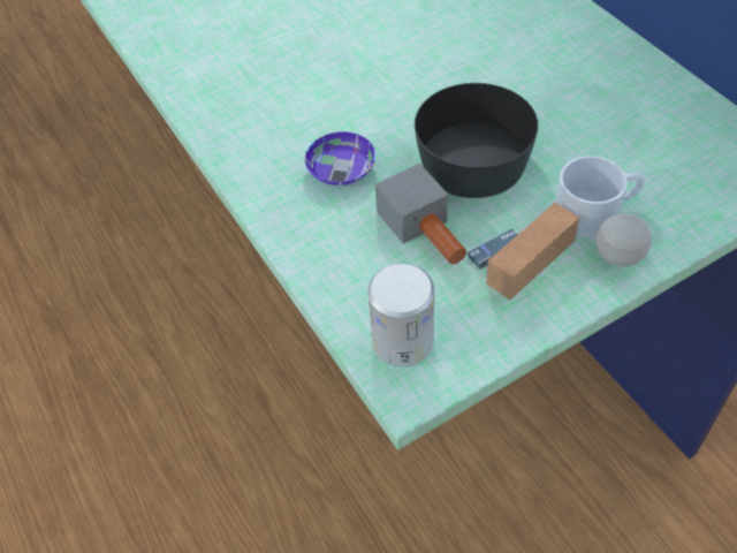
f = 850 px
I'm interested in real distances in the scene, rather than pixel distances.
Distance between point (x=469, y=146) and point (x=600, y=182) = 19.4 centimeters
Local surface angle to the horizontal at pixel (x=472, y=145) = 0°
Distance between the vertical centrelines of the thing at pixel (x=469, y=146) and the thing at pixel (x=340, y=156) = 18.7 centimeters
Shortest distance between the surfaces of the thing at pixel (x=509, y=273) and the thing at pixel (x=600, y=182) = 0.5 centimeters
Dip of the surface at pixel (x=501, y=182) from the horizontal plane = 80°
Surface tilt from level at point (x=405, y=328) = 90°
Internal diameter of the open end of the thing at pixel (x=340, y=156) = 9.6 centimeters
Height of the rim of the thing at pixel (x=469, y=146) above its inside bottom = 6.6 centimeters
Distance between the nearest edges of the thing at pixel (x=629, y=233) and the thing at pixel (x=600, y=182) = 0.5 centimeters
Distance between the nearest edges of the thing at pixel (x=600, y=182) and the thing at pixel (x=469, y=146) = 5.3 centimeters
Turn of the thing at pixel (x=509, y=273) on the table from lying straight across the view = 45°
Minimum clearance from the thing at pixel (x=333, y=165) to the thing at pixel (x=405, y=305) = 21.9 centimeters
